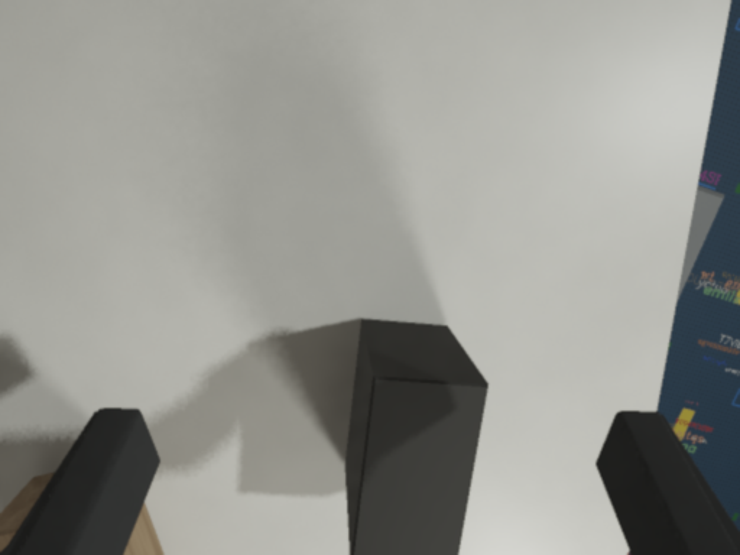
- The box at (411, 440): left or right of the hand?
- Right.
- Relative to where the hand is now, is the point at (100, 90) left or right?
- Left.
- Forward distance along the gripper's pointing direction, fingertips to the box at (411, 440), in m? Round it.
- 0.03 m.
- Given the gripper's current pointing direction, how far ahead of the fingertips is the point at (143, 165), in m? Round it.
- 0.11 m.
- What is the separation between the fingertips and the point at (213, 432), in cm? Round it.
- 13 cm.
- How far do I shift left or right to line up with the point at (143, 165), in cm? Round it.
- 9 cm to the left.
